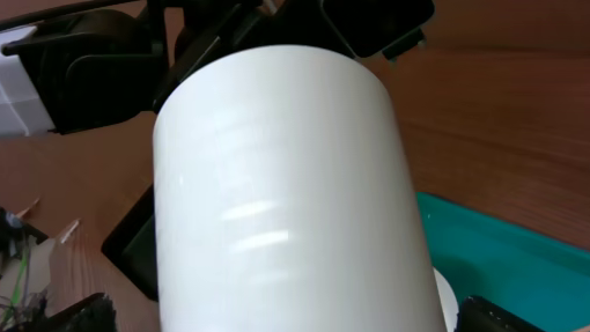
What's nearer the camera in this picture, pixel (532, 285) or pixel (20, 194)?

That would be pixel (532, 285).

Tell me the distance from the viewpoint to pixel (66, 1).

Close to 731 mm.

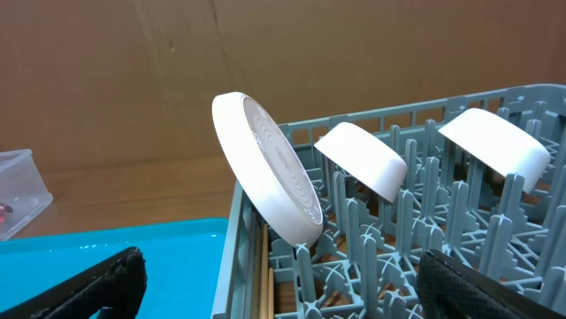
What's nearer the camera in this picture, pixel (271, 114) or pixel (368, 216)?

That would be pixel (368, 216).

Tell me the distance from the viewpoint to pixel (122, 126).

Close to 636 mm.

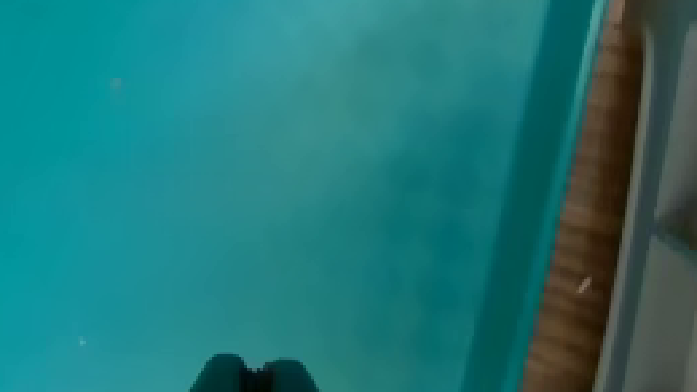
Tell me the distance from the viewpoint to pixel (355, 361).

Close to 293 mm.

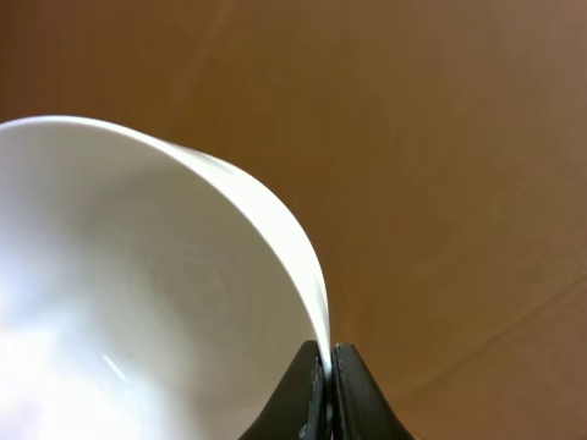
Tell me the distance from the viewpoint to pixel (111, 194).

Close to 126 mm.

